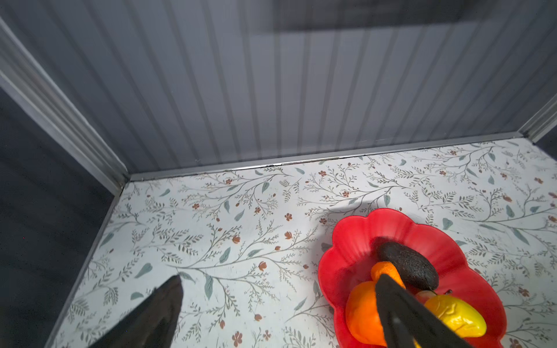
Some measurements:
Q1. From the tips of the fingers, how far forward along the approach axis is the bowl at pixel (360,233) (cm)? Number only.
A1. 21.7

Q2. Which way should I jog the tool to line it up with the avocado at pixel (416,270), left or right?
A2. right

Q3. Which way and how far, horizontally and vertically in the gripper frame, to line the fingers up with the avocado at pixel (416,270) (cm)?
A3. 22.1 right; 17.8 down

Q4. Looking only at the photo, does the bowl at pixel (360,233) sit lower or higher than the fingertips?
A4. higher

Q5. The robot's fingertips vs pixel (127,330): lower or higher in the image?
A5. higher

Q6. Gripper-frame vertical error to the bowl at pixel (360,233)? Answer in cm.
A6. 17.0 down

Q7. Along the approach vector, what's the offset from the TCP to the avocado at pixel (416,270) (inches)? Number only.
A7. 5.8

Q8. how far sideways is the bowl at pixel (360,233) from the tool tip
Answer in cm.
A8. 15.7 right

